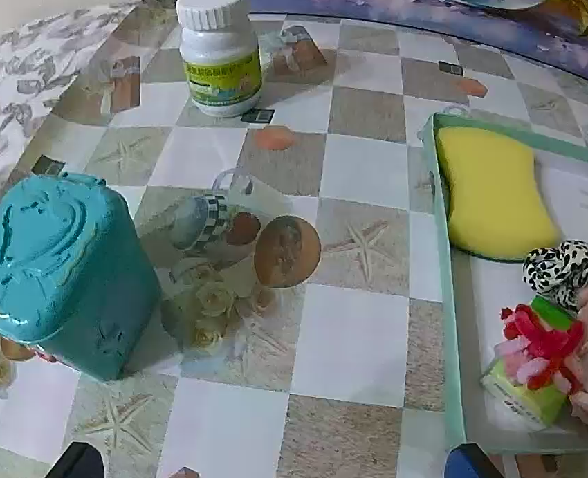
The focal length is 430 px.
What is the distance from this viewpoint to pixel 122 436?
19.4 centimetres

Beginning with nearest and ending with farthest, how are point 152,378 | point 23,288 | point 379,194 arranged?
point 23,288 < point 152,378 < point 379,194

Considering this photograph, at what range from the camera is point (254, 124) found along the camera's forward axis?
0.327m

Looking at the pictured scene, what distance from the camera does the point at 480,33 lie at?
0.416 m

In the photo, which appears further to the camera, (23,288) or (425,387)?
(425,387)

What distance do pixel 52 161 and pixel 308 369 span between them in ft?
0.855

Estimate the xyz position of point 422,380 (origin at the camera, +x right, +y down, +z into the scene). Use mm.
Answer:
(70, 74, 212)

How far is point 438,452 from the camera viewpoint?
7.41 inches

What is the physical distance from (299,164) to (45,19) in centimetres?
53.4

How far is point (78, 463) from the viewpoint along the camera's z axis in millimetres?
81

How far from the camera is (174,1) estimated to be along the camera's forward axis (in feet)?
1.549

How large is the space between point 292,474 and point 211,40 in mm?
276

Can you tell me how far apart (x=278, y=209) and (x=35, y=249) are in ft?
0.513

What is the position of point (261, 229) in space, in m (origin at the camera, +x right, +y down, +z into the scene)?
(-0.020, -0.006, 0.268)

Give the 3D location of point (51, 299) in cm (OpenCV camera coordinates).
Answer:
(-9.5, 2.0, 14.7)

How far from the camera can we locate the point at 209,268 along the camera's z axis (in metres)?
0.252

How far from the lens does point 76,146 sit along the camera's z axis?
0.318 m

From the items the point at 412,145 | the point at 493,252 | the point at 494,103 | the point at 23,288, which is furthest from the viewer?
the point at 494,103

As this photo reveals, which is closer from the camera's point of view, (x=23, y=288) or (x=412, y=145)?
(x=23, y=288)

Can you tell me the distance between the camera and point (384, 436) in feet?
0.639

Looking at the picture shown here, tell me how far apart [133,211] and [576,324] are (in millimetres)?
278

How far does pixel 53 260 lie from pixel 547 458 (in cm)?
26.7

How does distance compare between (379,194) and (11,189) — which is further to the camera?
(379,194)
